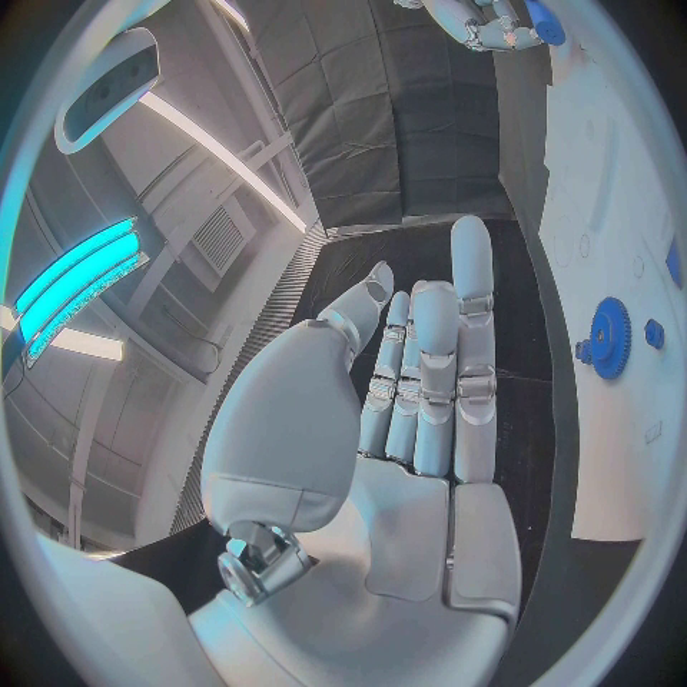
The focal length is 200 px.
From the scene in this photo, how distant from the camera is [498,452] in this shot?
0.521 meters

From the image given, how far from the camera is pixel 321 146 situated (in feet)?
3.064

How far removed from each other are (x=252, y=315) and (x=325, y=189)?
0.901 meters

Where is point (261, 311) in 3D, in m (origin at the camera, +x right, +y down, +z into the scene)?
(-0.628, -0.200, 1.335)

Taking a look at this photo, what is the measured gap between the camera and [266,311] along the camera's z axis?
1.299 m

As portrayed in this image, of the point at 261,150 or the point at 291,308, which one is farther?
the point at 261,150

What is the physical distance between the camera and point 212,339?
55.40 inches

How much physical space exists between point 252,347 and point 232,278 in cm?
81.1

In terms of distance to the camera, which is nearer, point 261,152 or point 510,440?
point 510,440

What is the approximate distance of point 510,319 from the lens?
2.161 ft

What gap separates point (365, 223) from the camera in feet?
4.072

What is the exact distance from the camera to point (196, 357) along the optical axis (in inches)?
54.66

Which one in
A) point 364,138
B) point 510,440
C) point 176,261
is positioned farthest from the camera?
point 176,261

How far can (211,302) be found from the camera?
147.7 cm

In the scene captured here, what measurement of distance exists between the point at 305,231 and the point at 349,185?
2.354 ft

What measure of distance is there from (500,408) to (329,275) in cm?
106.3

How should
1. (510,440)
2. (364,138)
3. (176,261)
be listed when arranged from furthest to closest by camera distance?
(176,261), (364,138), (510,440)

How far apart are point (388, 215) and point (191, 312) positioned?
1.682 metres

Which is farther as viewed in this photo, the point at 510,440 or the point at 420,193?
the point at 420,193

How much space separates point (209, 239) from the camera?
134.5 centimetres

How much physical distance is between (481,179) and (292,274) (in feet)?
4.427

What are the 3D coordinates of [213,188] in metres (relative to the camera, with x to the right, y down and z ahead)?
(-1.134, -1.075, 1.219)

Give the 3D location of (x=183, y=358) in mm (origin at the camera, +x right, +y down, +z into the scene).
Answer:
(-1327, 87, 1251)
